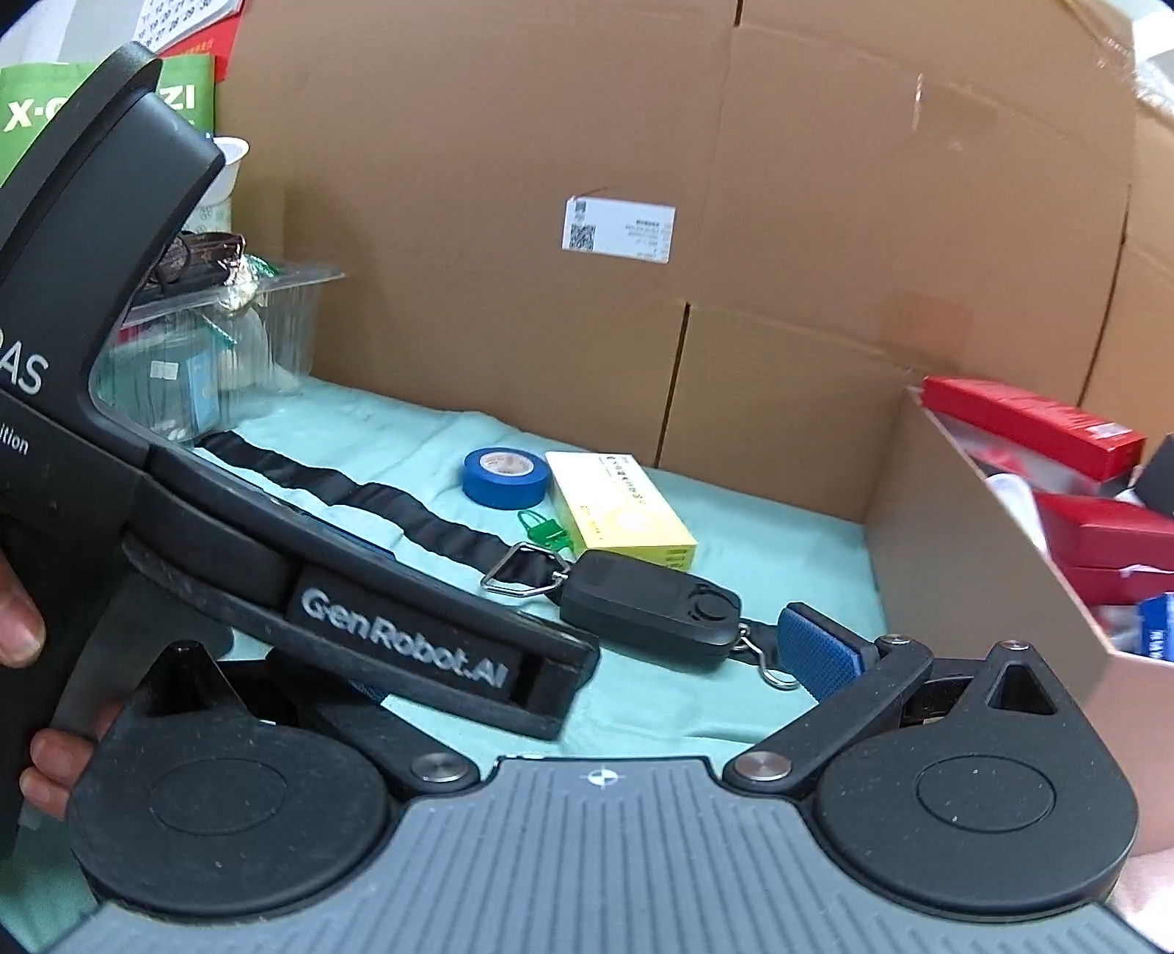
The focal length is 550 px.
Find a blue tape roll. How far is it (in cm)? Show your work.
Position in the image: (503, 478)
Opposite edges: (463, 472), (548, 484)
Span in pixels = √((548 - 463)² + (484 - 472)²) = 86 px
Real span ≈ 5.6 cm
Depth = focal length × real span / span in pixels = 550 × 5.6 / 86 = 35.8 cm
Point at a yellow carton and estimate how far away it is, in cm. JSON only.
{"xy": [609, 505], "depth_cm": 33.7}
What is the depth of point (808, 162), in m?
0.31
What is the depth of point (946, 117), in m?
0.26
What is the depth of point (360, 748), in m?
0.06
